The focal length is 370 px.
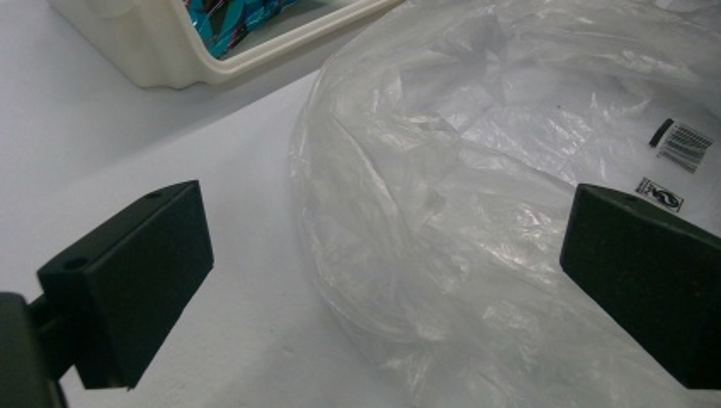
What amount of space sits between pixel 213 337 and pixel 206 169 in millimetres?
87

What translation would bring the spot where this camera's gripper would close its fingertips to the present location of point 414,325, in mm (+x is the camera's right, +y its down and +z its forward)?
(11, 46, 33)

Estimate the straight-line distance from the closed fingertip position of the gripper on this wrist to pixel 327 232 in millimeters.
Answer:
61

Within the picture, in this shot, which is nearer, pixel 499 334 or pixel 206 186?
pixel 499 334

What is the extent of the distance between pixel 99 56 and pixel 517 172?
0.880ft

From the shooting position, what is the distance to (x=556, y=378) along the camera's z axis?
132 mm

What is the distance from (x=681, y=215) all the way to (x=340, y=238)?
0.589 feet

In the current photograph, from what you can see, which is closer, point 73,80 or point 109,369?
point 109,369

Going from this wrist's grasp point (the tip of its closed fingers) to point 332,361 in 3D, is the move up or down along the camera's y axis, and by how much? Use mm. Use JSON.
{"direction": "down", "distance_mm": 56}

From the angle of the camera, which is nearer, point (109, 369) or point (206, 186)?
point (109, 369)

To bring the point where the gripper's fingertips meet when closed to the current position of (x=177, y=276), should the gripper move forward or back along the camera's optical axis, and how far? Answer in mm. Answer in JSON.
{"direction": "back", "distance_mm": 33}

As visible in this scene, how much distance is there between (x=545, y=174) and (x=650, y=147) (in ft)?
0.262

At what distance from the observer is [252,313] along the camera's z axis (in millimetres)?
145

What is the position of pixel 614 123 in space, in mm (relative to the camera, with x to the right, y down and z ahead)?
(161, -51, 232)

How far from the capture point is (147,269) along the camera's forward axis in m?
0.069

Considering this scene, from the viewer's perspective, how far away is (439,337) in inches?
5.58

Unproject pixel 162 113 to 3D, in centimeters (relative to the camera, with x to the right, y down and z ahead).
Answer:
(-11.3, -5.2, 20.9)

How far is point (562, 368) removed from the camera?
133mm

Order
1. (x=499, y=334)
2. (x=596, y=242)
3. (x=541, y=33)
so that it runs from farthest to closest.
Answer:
(x=541, y=33)
(x=499, y=334)
(x=596, y=242)

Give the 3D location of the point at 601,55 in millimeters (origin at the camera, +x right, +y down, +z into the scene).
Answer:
(170, -106, 259)

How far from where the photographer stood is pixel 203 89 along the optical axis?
225 mm

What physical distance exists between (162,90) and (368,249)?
163 mm

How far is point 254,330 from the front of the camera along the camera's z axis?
14.1 cm

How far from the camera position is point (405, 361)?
138 mm

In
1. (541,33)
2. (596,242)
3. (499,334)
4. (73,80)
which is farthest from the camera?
(541,33)

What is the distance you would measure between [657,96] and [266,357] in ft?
0.926

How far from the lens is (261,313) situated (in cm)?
14.5
